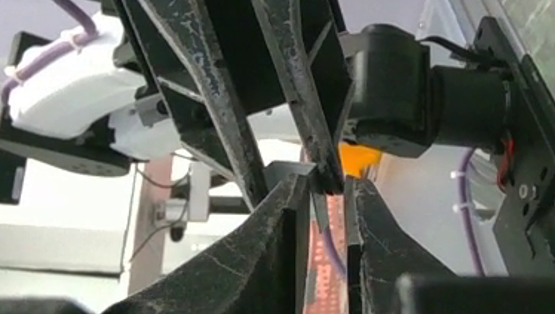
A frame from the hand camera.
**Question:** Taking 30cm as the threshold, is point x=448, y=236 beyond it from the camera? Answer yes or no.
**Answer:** Yes

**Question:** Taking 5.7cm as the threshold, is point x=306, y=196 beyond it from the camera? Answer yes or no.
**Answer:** Yes

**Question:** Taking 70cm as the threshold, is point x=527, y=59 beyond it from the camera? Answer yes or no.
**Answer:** No

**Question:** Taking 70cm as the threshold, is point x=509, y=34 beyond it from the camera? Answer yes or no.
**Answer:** No

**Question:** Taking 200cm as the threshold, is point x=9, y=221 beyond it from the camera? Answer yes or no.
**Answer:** Yes

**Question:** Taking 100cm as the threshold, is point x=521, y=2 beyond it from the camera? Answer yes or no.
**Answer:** No

